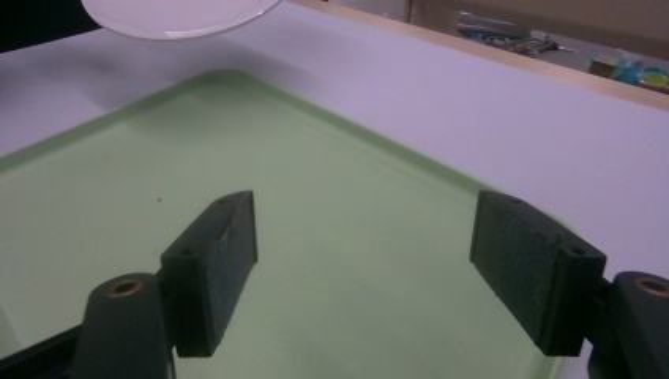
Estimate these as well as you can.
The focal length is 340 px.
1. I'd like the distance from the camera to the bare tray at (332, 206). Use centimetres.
Roughly 26.4 centimetres from the viewpoint.
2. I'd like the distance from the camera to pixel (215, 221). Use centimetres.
Roughly 7.9 centimetres from the viewpoint.
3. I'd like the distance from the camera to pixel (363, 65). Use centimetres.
Roughly 41.6 centimetres from the viewpoint.
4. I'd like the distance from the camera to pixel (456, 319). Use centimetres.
Roughly 20.5 centimetres from the viewpoint.
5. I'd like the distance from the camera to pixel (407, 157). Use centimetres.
Roughly 29.5 centimetres from the viewpoint.
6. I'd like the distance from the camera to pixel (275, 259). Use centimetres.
Roughly 23.2 centimetres from the viewpoint.
